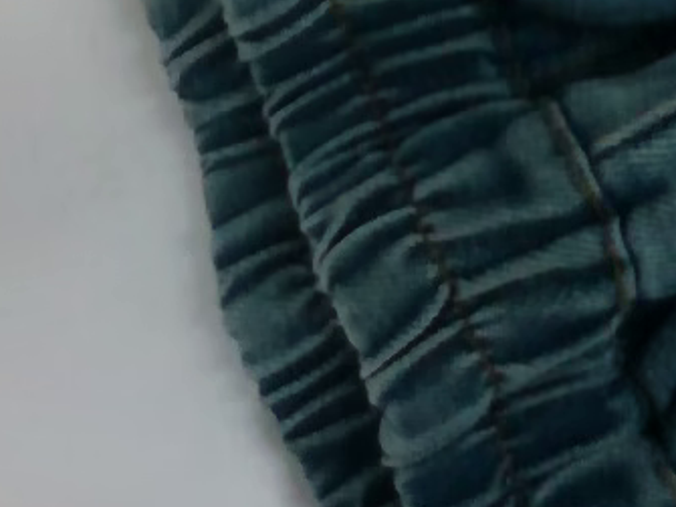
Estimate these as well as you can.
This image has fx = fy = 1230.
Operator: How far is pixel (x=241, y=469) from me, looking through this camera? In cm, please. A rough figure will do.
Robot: 17
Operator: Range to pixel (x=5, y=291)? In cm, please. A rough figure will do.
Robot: 18
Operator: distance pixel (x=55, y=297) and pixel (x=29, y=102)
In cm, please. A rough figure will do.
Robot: 3
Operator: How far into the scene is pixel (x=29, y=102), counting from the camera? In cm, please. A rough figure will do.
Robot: 18
